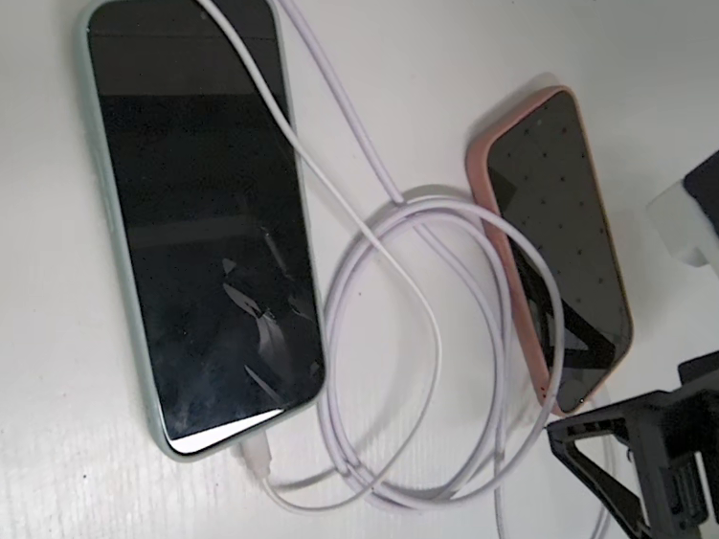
depth reading for pixel (333, 458) = 26.3 cm
pixel (672, 24) distance from lens = 38.3 cm
far object pixel (2, 140) vs pixel (551, 182) = Pixel (551, 182)
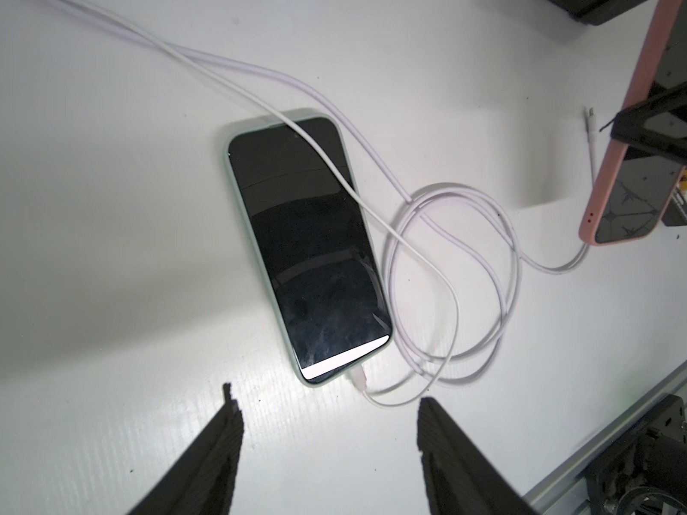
depth reading for pixel (332, 189) = 18.1 cm
pixel (313, 157) distance from lens = 17.6 cm
far object pixel (410, 460) vs pixel (302, 194) = Pixel (410, 460)
